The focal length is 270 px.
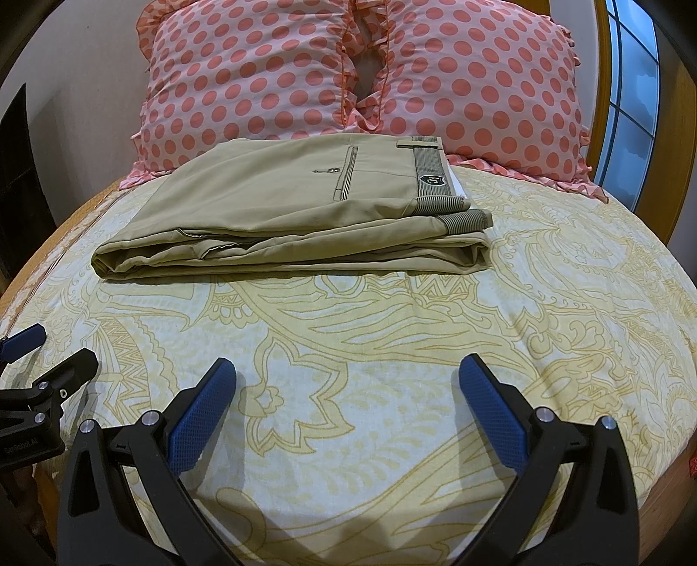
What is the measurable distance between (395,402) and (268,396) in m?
0.05

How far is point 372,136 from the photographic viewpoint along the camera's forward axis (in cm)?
29.1

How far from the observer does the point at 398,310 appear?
0.14 metres

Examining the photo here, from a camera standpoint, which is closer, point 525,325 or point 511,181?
point 525,325

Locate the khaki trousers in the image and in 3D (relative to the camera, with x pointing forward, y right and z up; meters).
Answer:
(296, 218), at (0.160, -0.031, 0.040)

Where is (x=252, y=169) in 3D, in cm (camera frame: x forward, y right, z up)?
(24.7, -9.8, 11.8)

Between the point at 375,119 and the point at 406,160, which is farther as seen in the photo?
the point at 375,119

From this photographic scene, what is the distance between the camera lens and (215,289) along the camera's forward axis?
0.15 metres

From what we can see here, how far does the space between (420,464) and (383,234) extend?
12.2 centimetres

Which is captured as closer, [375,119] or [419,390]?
[419,390]

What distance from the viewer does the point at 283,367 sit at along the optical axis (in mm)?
116

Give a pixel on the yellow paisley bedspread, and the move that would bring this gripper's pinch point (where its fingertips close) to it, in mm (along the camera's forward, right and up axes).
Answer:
(349, 348), offset (-6, -1, 6)

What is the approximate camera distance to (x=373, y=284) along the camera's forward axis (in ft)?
0.51

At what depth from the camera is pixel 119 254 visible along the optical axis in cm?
15.3

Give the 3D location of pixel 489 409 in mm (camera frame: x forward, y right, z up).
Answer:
(77, 49, -44)

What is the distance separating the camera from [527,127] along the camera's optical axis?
28.8 cm

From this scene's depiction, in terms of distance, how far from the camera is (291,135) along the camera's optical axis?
0.36 meters

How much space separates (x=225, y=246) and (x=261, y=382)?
0.283 ft

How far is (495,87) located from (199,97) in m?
0.47
